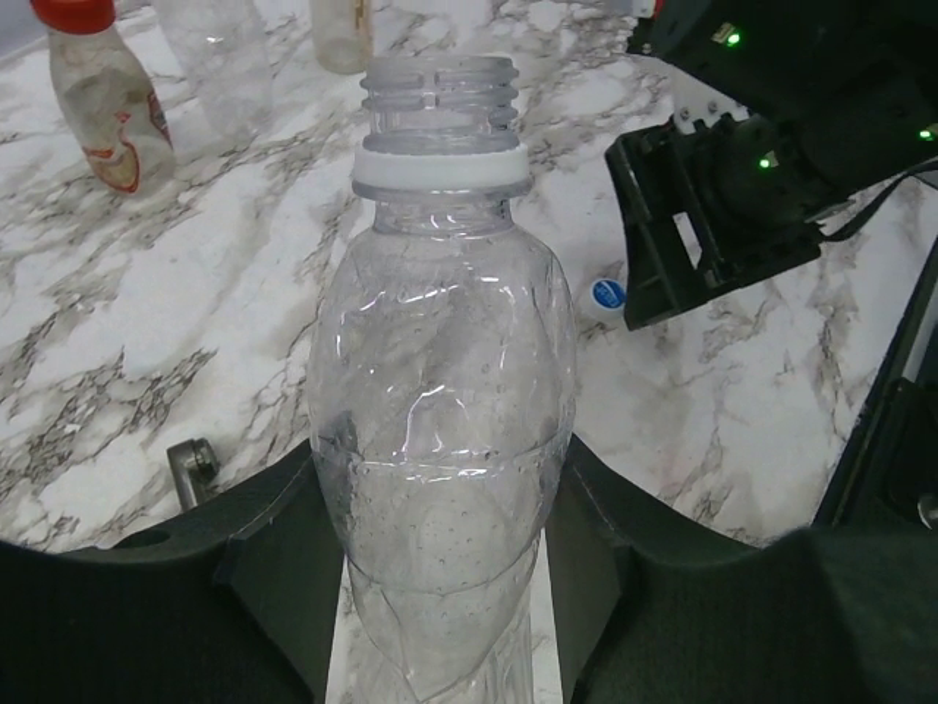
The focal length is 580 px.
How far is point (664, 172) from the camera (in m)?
0.31
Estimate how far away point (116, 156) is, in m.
0.39
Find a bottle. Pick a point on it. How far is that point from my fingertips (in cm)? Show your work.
Where the fingertips would meet: at (447, 432), depth ≈ 14.9 cm
Bottle: at (106, 94), depth ≈ 36.7 cm
Forward = object depth - fingertip depth = 36.7 - 14.9 = 21.8 cm
Right of the fingertips ≈ -23.1 cm
Down from the fingertips ≈ -19.0 cm
Total distance = sqrt(forward^2 + right^2 + down^2) = sqrt(21.8^2 + (-23.1)^2 + (-19.0)^2) = 37.0 cm
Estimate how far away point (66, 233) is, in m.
0.40
